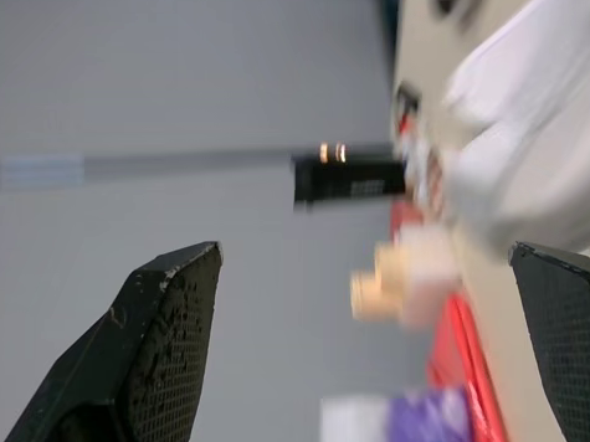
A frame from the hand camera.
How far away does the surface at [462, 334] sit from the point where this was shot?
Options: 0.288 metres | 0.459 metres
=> 0.459 metres
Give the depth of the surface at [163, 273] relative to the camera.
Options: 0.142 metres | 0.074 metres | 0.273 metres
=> 0.074 metres
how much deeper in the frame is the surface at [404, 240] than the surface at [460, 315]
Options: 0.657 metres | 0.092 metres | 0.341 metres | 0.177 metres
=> 0.092 metres
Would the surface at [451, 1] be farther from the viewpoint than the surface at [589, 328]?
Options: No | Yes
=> Yes
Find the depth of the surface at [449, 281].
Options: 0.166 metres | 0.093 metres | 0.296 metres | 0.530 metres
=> 0.530 metres
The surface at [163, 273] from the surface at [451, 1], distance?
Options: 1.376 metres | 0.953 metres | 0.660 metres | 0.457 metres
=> 0.457 metres
